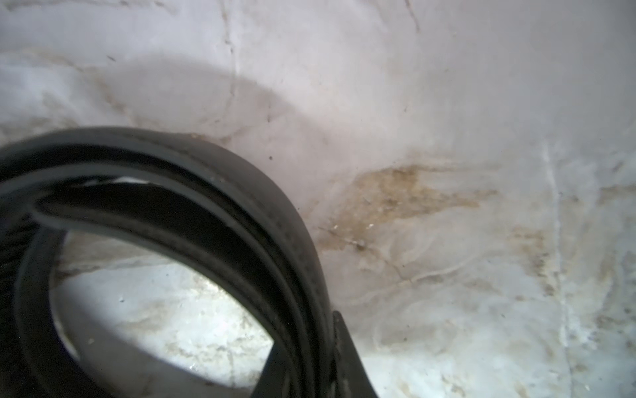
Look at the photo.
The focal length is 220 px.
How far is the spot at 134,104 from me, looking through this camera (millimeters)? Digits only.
82

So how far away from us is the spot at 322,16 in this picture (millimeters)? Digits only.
76

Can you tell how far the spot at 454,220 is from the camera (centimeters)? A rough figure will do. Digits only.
9

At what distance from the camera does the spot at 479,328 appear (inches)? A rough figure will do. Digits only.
4

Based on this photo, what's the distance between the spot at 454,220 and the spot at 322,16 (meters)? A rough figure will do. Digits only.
0.09

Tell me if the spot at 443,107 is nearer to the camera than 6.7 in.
yes

